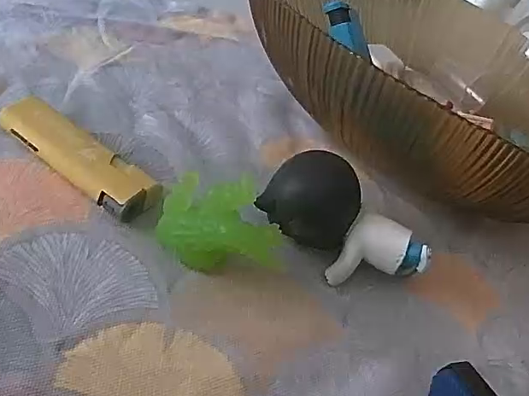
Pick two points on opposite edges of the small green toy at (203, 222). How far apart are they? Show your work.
Actual size: about 4.2 cm
Opposite edges: (159, 219), (279, 229)
Size in the image = sqrt((279 - 159)^2 + (229 - 219)^2) = 120 px
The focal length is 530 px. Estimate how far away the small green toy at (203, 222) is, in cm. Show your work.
Depth = focal length * actual size / size in the image = 530 * 4.2 / 120 = 18.6 cm
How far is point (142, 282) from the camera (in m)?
0.182
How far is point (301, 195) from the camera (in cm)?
19.5
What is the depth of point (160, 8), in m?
0.357
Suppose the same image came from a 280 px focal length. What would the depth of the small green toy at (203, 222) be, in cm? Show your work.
Depth = focal length * actual size / size in the image = 280 * 4.2 / 120 = 9.8 cm
